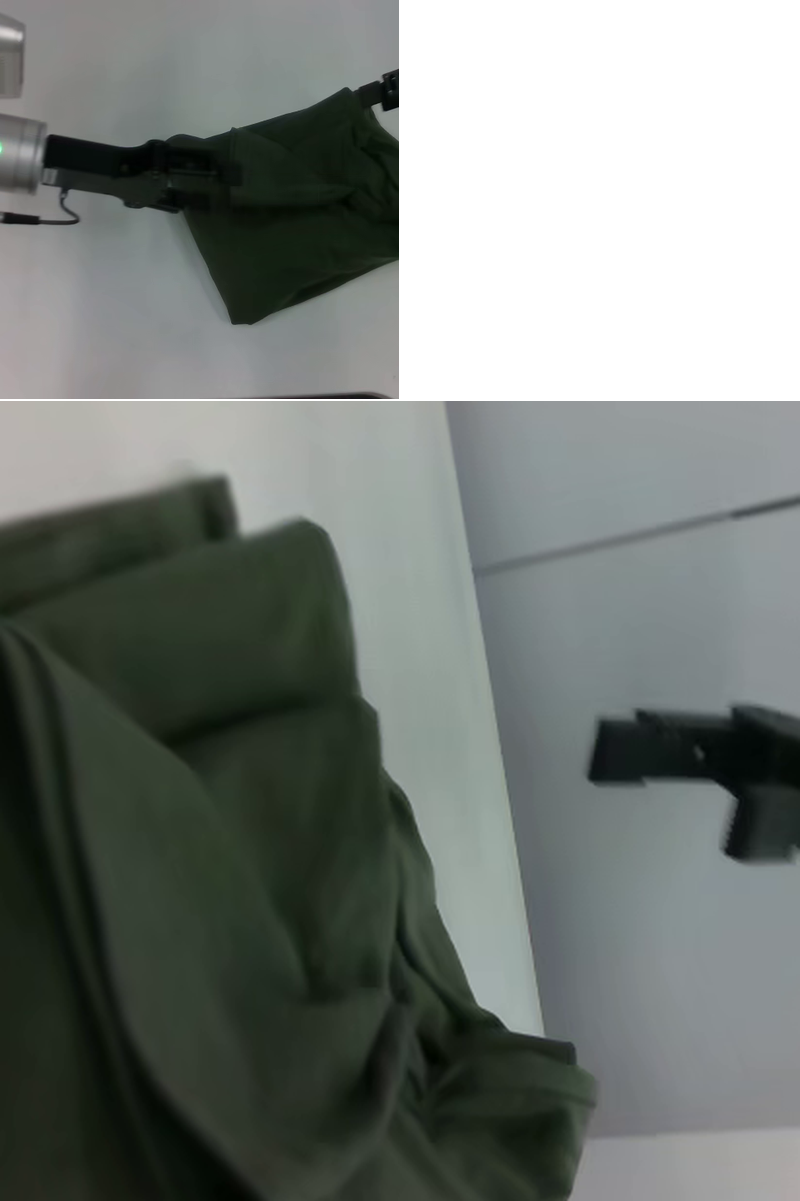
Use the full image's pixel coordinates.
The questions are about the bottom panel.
[request] Can you tell how far the rumpled shirt @ (117, 918) is from the camera?
[reply] 22.3 cm
[request] Taking 10 cm as the threshold, is the spot at (14, 763) beyond it from the camera?
[reply] yes
[request] I want to know how far the spot at (669, 409) is from the camera.
[reply] 70.7 cm
[request] Let me know the depth of the spot at (712, 1165).
[reply] 80.8 cm
[request] Work out how far the spot at (606, 559) is from the camera's viewpoint.
[reply] 73.1 cm
